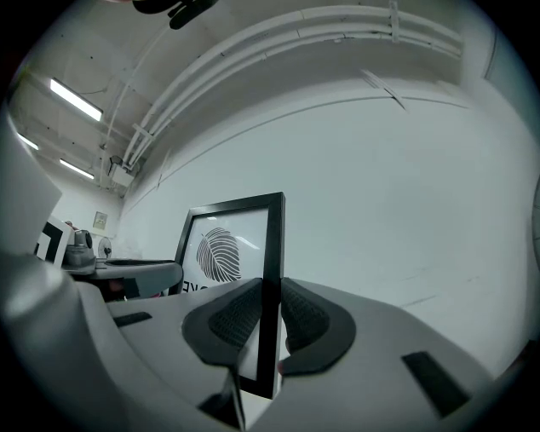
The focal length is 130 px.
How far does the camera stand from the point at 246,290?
0.278 feet

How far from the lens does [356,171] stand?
475mm

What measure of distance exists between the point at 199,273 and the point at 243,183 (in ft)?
2.088

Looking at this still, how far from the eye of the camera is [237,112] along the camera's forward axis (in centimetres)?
106.5

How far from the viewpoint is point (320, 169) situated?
545mm

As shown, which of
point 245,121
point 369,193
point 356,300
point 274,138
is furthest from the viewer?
point 245,121

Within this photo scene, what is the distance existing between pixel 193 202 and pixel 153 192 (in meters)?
1.237

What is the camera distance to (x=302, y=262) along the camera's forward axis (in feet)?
1.544

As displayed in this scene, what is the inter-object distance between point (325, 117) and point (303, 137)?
21.4cm

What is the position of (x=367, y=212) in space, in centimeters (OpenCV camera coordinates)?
(37.1, -1.3, 41.9)

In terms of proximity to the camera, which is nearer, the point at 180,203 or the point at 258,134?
the point at 258,134

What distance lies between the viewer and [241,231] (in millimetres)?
136

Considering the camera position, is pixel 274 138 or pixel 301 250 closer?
pixel 301 250

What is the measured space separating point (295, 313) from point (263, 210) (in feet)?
0.321

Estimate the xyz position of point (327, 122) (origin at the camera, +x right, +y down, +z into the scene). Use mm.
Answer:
(330, -539, 603)

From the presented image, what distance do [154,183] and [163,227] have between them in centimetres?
108.3

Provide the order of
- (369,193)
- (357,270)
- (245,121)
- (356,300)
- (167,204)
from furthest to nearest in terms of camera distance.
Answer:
(167,204), (245,121), (369,193), (357,270), (356,300)

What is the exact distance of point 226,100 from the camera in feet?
4.430

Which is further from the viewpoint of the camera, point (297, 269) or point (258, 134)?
point (258, 134)

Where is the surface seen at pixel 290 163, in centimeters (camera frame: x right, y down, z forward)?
(10.6, -26.9, 62.1)

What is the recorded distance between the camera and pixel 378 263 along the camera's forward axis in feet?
1.168

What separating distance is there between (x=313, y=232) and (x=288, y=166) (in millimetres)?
349

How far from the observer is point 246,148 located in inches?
31.42
